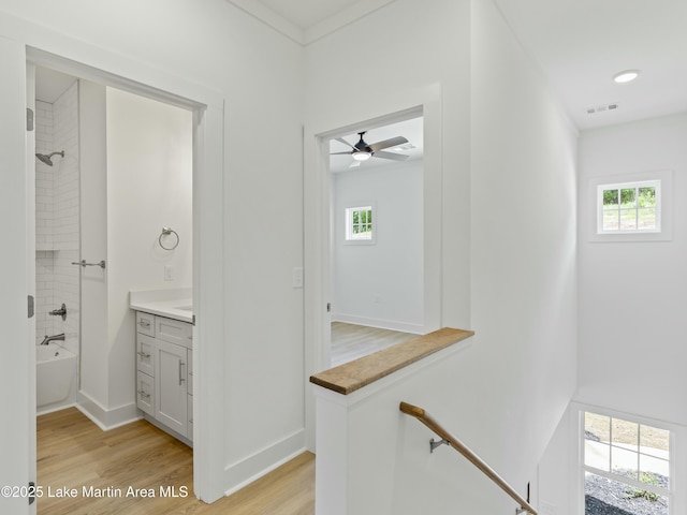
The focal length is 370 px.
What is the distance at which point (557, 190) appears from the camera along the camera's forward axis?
3.67m

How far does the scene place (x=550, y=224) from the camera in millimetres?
3430

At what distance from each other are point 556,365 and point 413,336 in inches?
101

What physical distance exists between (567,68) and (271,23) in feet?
7.81

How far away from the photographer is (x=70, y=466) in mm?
2289

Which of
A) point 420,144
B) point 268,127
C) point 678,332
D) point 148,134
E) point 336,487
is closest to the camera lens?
point 336,487

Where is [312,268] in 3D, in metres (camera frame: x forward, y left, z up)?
(2.51, 0.21, -0.08)

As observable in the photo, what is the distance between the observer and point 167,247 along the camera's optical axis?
3.25 m

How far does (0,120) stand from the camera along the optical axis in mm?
1295

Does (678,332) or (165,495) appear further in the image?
(678,332)

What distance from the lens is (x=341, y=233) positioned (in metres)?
7.25

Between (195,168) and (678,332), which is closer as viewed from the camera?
(195,168)

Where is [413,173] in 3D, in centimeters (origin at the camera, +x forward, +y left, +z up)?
(621, -119, 142)

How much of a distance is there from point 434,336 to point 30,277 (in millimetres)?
1706

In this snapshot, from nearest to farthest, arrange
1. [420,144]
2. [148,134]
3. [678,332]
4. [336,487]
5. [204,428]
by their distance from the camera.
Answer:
[336,487] < [204,428] < [148,134] < [678,332] < [420,144]

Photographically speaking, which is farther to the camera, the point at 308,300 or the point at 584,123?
the point at 584,123

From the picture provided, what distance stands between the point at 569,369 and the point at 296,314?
356 cm

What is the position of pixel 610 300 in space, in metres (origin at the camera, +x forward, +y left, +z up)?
(4.48, -3.25, -0.53)

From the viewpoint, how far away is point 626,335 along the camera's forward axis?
4.40m

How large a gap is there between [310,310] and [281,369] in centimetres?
43

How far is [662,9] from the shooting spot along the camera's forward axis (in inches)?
88.8

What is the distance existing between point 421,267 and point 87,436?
4.79 m

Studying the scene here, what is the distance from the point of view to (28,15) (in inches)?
53.7
